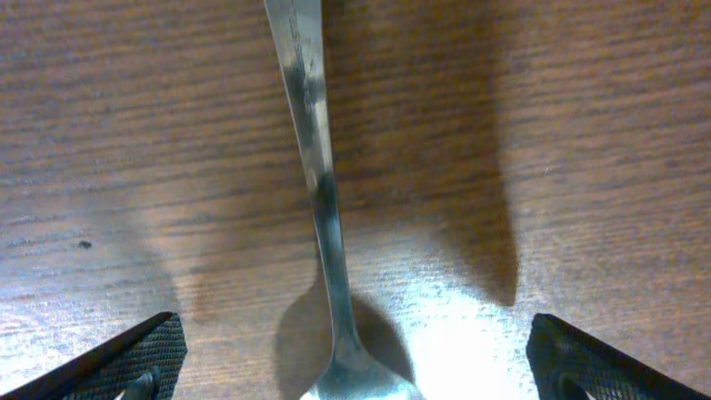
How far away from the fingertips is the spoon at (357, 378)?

1.6 centimetres

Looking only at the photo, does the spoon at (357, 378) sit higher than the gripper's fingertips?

no

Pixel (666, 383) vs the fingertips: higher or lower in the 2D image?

lower

